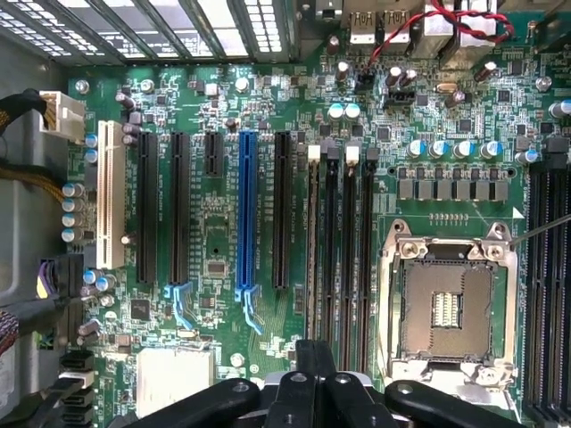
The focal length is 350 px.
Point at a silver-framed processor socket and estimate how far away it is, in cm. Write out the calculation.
Pixel: (446, 307)
Endpoints: (376, 311), (516, 315)
Apparent size = √((516 - 376)² + (315 - 311)²) = 140 px
Real size ≈ 7.9 cm
Depth = focal length · real size / apparent size = 350 · 7.9 / 140 = 19.8 cm
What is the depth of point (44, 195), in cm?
20.7
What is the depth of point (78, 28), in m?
0.17
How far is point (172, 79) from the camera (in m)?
0.21
